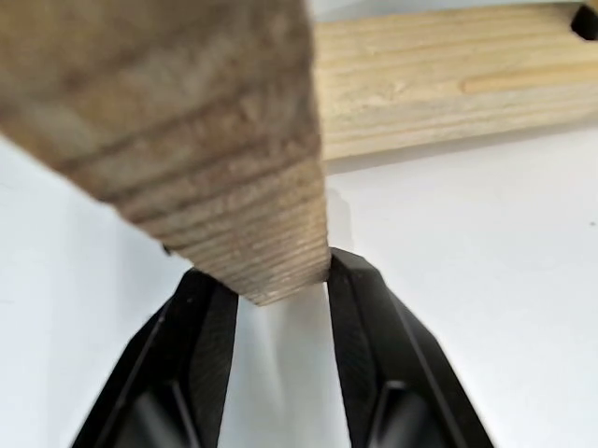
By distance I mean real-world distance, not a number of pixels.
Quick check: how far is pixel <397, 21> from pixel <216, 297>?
11.7 cm.

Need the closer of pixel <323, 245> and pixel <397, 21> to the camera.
Pixel <323, 245>.

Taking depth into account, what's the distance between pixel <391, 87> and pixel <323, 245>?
6.9 cm.

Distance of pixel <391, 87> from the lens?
10.0 cm.

